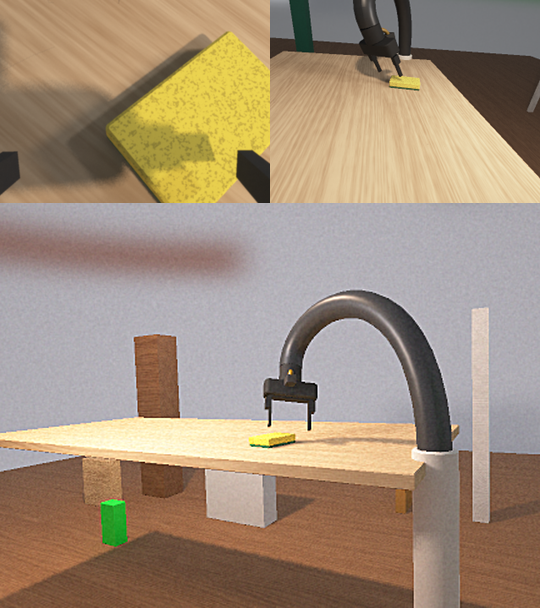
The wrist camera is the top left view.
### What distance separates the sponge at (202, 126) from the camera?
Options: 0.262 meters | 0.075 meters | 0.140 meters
0.140 meters

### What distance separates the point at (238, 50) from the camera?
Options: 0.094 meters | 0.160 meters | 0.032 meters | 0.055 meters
0.160 meters

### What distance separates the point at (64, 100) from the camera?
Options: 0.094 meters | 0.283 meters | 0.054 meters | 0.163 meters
0.163 meters

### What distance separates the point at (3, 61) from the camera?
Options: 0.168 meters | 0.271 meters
0.168 meters

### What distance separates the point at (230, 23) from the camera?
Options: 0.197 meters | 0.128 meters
0.197 meters

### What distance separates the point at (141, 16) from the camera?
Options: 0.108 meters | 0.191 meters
0.191 meters

